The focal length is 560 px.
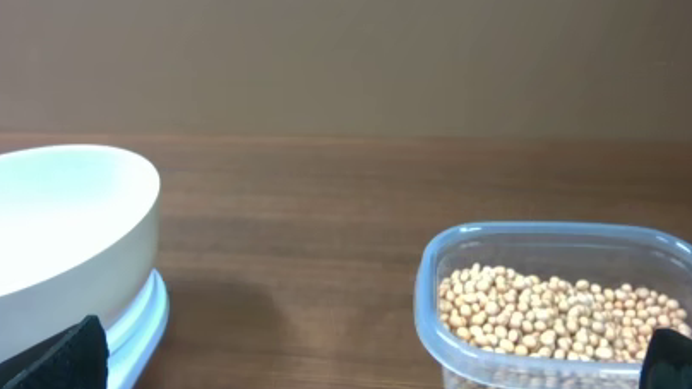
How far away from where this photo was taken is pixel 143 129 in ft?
2.221

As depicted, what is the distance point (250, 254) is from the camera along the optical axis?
45.0 centimetres

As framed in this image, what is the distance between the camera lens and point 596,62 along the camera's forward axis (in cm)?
56.1

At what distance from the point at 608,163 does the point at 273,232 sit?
0.347m

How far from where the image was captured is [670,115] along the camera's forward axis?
0.578 m

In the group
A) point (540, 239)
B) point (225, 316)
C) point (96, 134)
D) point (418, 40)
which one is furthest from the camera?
point (96, 134)

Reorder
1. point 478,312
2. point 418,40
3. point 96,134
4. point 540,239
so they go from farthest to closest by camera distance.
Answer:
1. point 96,134
2. point 418,40
3. point 540,239
4. point 478,312

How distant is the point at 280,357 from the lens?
0.354m

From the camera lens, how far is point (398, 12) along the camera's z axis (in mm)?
565

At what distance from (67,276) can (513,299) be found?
0.224m

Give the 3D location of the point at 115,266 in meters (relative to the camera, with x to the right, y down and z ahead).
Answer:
(-0.118, 0.036, 0.296)

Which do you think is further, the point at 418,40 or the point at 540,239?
the point at 418,40

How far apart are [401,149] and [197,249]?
24.8 cm

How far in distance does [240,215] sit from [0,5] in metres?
0.389

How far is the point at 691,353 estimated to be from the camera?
0.268ft

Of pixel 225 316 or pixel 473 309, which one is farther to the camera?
pixel 225 316

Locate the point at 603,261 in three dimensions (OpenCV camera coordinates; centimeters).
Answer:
(15.5, 4.0, 32.8)

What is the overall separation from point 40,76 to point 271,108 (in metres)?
0.277

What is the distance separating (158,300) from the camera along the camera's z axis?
14.47 inches

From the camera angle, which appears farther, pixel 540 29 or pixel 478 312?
pixel 540 29

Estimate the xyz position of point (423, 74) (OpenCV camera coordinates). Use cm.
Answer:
(8.5, -13.1, 59.5)

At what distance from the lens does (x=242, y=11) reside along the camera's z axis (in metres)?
0.587

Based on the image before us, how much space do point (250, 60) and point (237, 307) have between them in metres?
0.316
